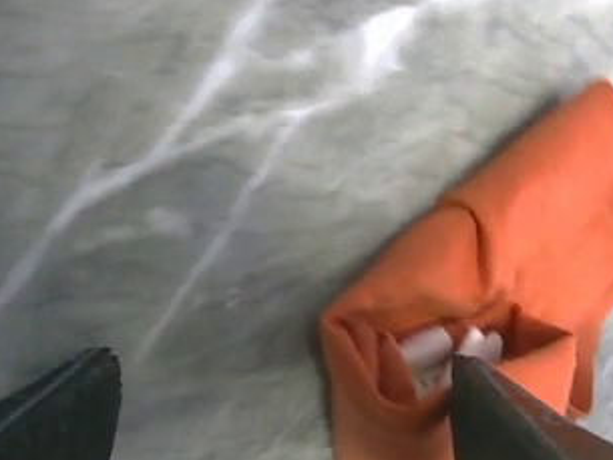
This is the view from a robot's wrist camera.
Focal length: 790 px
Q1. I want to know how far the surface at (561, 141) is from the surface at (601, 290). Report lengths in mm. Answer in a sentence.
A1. From the surface at (561, 141) to the surface at (601, 290) it is 54 mm.

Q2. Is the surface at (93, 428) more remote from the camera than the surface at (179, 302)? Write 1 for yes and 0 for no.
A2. 0

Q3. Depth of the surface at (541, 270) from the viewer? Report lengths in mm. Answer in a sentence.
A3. The surface at (541, 270) lies at roughly 193 mm from the camera.

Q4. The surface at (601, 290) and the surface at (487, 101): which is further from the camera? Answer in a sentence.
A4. Between the surface at (601, 290) and the surface at (487, 101), the greater distance from the camera belongs to the surface at (601, 290).

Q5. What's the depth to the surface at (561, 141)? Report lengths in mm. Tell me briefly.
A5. The surface at (561, 141) is at a depth of 182 mm.

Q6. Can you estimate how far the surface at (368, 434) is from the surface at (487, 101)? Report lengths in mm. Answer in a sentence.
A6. The direct distance between the surface at (487, 101) and the surface at (368, 434) works out to 80 mm.

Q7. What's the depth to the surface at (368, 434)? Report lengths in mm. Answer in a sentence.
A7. The camera sees the surface at (368, 434) at a depth of 170 mm.

